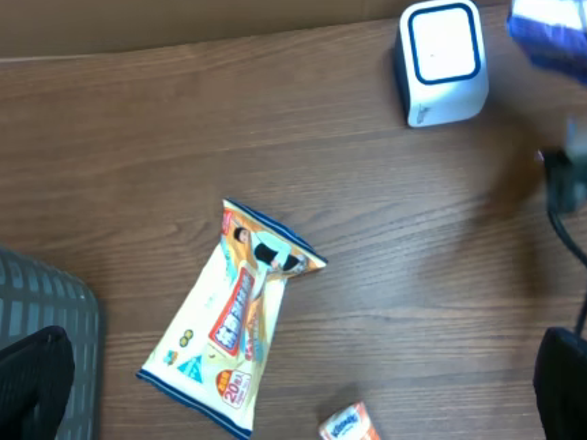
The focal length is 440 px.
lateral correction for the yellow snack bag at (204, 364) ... 9.5 cm left
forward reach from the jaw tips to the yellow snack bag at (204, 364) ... 26.6 cm
